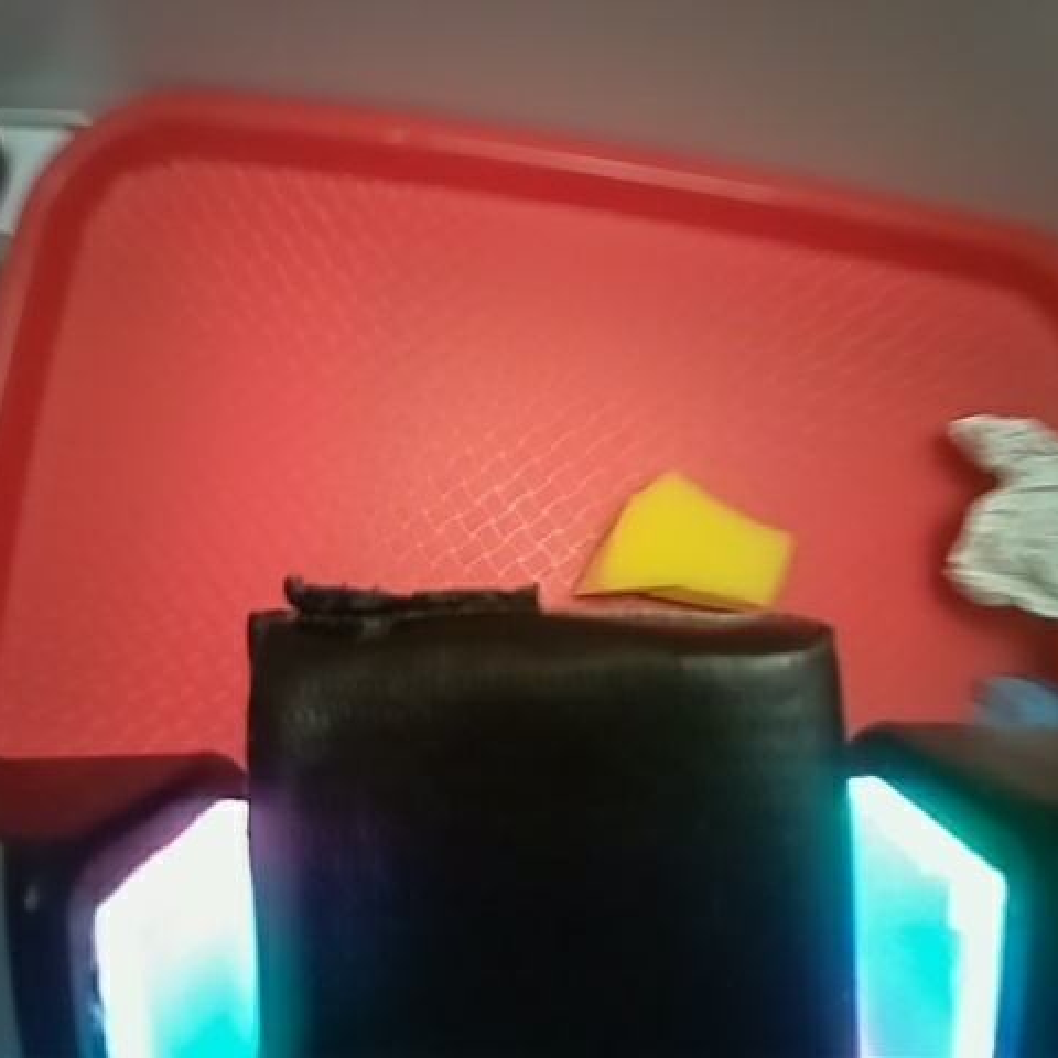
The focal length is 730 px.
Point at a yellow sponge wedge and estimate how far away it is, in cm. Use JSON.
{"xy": [684, 543], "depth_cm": 23.4}
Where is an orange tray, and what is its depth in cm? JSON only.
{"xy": [400, 331], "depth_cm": 25.8}
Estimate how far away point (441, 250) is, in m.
0.261
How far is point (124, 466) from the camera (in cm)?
25.0
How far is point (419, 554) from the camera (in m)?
0.253
